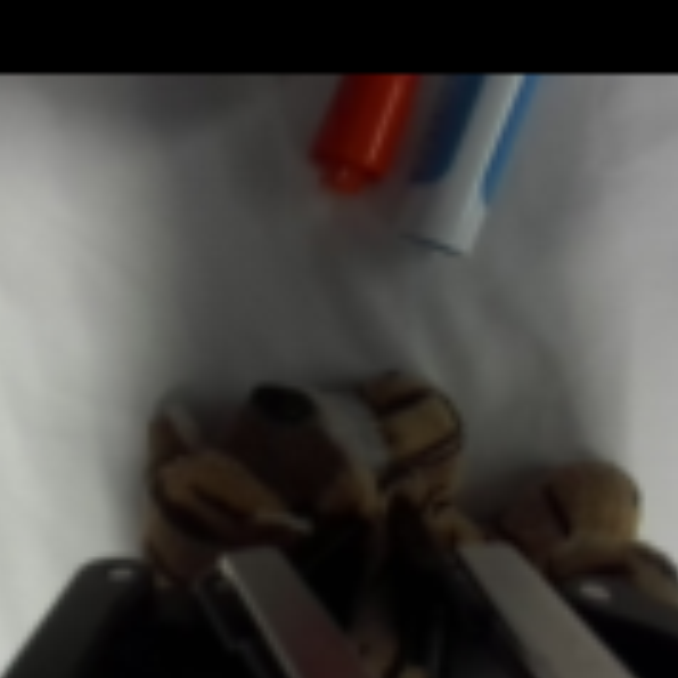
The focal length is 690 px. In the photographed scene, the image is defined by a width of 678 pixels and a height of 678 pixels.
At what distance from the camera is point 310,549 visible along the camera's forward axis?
13.2 centimetres

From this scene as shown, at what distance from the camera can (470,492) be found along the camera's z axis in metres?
0.188

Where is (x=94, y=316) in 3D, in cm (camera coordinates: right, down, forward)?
(-6.2, -0.6, 17.0)

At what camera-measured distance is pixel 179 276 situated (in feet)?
0.564

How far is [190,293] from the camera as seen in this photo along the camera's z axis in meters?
0.173

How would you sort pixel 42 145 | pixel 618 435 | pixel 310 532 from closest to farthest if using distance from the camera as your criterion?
pixel 310 532
pixel 42 145
pixel 618 435

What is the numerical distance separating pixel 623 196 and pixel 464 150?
0.152 ft

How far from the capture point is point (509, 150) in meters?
0.167

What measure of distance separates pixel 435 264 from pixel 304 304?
0.033 m

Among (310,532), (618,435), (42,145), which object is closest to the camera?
(310,532)

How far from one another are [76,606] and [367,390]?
0.311 feet

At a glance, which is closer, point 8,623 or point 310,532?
point 310,532

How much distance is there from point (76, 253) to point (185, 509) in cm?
7.4

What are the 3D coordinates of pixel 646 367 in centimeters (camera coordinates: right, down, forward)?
(7.7, 0.8, 19.0)

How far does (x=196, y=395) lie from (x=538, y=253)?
0.300ft

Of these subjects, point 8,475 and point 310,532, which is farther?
point 8,475

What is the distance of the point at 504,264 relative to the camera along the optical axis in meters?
0.182

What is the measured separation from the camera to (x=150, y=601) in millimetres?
105

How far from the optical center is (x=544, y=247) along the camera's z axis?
0.183 meters

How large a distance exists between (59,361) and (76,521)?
4.4cm

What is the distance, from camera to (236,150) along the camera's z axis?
0.171 meters

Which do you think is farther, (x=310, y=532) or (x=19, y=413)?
(x=19, y=413)

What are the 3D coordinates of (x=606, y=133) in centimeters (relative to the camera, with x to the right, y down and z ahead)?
(6.1, -4.7, 18.2)
